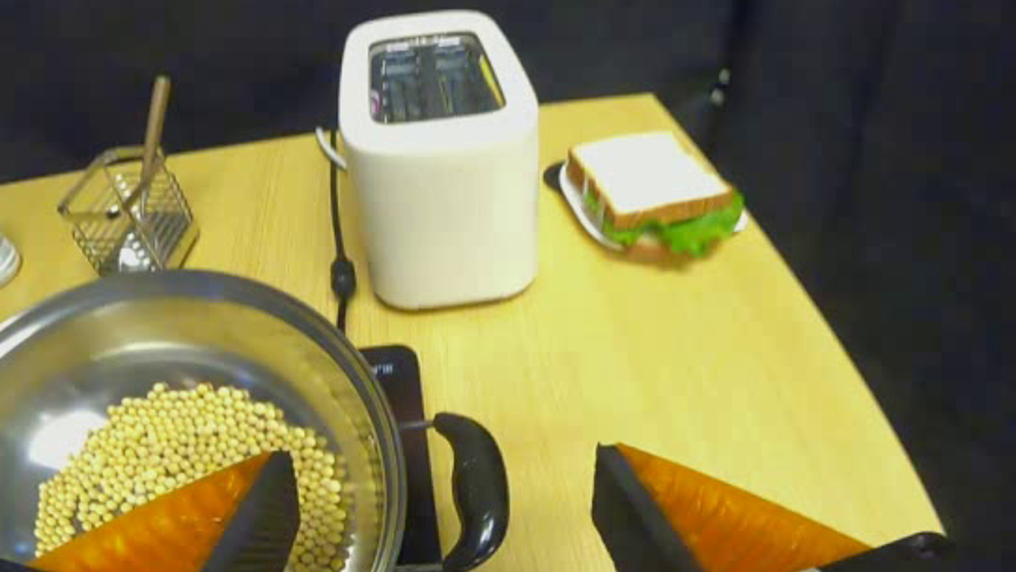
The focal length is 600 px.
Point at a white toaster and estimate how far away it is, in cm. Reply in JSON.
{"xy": [437, 90], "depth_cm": 37.9}
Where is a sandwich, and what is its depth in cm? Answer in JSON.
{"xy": [645, 189], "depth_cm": 42.4}
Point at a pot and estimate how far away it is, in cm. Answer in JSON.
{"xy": [180, 329], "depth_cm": 30.1}
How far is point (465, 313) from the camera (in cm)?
41.7
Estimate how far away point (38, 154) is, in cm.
74.4
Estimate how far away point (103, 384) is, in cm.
29.6
